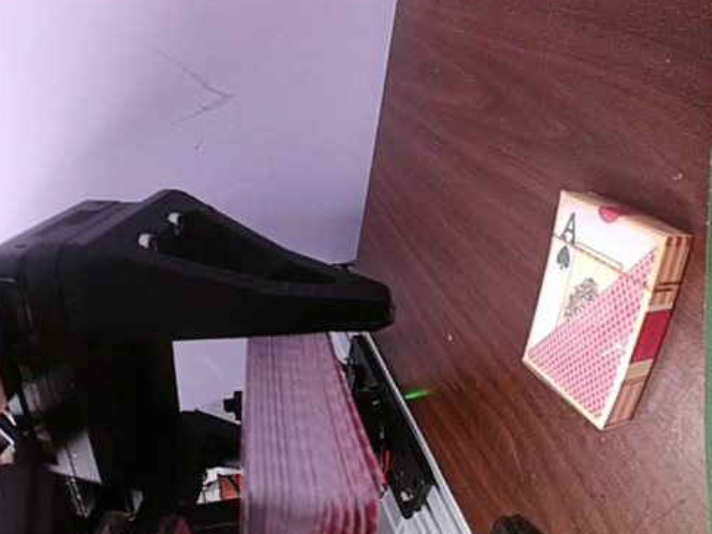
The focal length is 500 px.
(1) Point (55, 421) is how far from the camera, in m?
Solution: 0.109 metres
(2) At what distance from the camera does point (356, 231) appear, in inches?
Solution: 23.8 inches
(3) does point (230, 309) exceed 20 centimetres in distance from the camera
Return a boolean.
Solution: false
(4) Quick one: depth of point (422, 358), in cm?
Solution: 40.9 centimetres
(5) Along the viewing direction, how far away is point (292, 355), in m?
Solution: 0.106 metres
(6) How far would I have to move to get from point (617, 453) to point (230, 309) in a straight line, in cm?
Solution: 20.0 centimetres
